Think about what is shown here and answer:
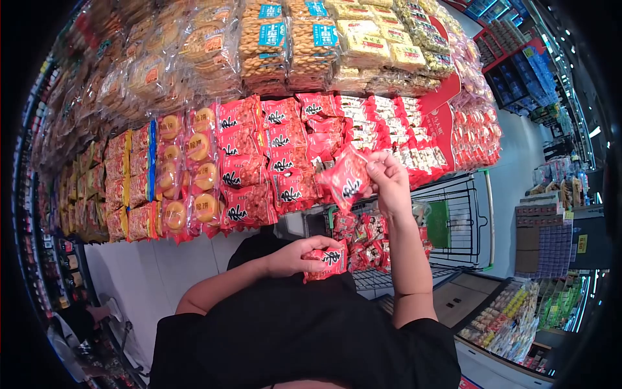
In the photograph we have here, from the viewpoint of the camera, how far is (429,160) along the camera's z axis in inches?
19.54

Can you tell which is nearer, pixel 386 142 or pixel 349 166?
pixel 349 166

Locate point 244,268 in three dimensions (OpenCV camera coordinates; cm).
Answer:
(-13.5, 14.2, 33.6)

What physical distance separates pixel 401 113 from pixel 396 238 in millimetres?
383

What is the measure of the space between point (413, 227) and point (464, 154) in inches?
17.91

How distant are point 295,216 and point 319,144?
1053 millimetres

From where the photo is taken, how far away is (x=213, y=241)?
1.288 meters

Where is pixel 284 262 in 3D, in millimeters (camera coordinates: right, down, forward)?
(-56, 119, 322)

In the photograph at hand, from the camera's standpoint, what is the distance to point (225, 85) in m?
0.319

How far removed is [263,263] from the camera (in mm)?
335

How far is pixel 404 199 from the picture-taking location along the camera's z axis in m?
0.313

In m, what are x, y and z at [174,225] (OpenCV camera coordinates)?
(-0.269, 0.062, 0.303)

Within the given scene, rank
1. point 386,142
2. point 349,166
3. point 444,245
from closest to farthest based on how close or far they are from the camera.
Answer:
point 349,166
point 386,142
point 444,245

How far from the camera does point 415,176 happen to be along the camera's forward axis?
1.664ft

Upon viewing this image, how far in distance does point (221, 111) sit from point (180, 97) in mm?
98

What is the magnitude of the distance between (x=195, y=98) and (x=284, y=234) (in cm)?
118.7

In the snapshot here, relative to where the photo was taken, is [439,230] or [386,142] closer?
[386,142]

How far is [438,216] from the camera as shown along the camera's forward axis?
0.955m

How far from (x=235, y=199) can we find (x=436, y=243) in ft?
3.523

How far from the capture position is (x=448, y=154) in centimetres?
48.8

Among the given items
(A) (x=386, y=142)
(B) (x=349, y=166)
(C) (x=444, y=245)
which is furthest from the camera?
(C) (x=444, y=245)

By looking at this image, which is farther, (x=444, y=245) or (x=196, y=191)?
(x=444, y=245)

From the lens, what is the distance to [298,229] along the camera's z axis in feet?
4.753
